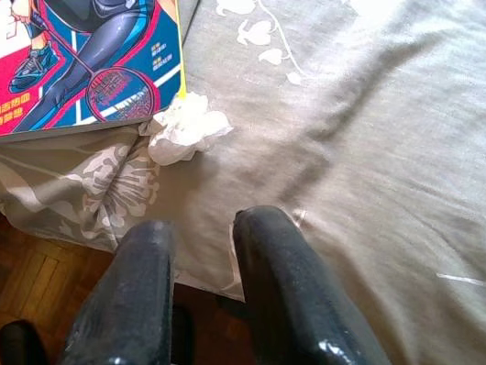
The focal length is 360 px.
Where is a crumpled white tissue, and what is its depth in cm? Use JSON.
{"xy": [183, 129], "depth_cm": 19.9}
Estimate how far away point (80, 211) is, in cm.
23.0
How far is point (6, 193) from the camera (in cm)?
23.1
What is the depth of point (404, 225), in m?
0.194
